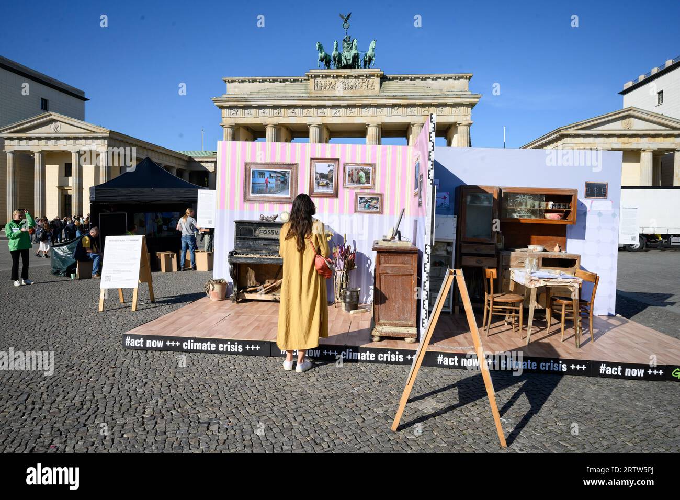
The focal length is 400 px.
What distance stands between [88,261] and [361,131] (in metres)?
30.1

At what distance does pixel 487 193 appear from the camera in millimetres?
7180

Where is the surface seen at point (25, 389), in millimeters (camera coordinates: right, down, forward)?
(-3058, 1355, 3922)

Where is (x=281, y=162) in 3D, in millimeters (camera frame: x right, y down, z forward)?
(-1115, -1664, 7711)

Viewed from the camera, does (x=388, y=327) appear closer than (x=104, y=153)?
Yes

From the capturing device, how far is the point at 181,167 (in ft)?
158

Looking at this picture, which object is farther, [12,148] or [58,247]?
[12,148]

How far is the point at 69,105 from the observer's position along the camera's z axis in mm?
50062

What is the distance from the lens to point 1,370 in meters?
4.39

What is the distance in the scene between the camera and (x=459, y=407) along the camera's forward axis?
376 centimetres

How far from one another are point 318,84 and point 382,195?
30.5 metres

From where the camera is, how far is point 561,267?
7121 millimetres

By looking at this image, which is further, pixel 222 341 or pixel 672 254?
pixel 672 254

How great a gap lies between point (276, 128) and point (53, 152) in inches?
897

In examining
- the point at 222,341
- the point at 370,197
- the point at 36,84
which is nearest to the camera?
the point at 222,341

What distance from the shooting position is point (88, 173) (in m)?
37.7

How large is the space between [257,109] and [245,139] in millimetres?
2962

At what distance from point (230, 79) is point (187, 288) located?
30.6m

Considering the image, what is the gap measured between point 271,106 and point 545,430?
35.3 m

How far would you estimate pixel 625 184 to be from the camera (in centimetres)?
3809

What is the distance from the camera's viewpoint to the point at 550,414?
3.64 meters

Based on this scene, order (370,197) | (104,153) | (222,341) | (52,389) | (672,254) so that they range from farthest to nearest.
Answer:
(104,153) → (672,254) → (370,197) → (222,341) → (52,389)

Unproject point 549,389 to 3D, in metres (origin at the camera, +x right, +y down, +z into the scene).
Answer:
(2.19, 1.46, 4.22)
